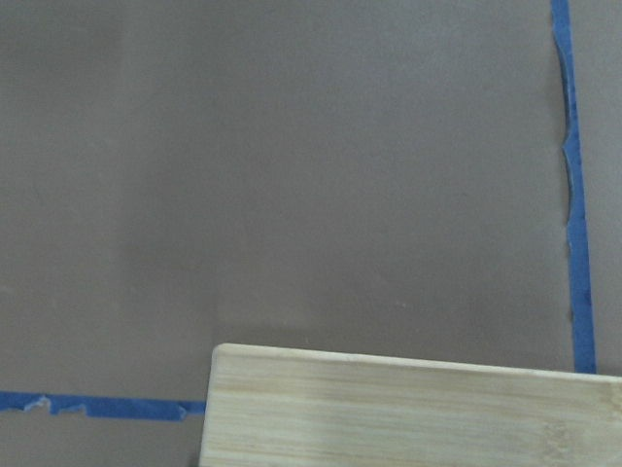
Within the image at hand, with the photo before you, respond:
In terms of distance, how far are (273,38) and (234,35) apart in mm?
23

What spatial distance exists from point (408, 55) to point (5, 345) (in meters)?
0.27

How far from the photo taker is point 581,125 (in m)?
0.24

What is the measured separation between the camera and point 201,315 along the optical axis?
0.23 m

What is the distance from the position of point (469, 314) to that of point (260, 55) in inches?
7.14

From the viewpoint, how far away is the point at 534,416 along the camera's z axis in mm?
192

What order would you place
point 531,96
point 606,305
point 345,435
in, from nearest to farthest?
point 345,435
point 606,305
point 531,96

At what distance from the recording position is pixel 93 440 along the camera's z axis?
22.3 cm

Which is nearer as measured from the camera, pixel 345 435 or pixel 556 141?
pixel 345 435

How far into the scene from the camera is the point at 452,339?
0.22m

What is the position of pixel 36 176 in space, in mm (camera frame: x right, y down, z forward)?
(-154, -31, 251)

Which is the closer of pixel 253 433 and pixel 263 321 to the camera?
pixel 253 433

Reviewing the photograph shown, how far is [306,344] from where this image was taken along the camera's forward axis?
0.23 meters

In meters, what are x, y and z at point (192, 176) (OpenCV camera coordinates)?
(-0.065, -0.030, 0.246)

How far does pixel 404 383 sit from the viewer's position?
198mm

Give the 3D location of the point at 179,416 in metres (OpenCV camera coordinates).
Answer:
(-0.066, 0.092, 0.223)

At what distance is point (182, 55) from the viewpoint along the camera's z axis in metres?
0.26

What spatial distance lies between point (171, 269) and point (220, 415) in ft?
0.26

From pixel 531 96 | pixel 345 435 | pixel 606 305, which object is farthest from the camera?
pixel 531 96

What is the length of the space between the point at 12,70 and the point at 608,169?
34.0 centimetres

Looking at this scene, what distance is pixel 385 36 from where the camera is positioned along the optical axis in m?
0.26

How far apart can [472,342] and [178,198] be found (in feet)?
0.56

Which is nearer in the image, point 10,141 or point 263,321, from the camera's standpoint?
point 263,321
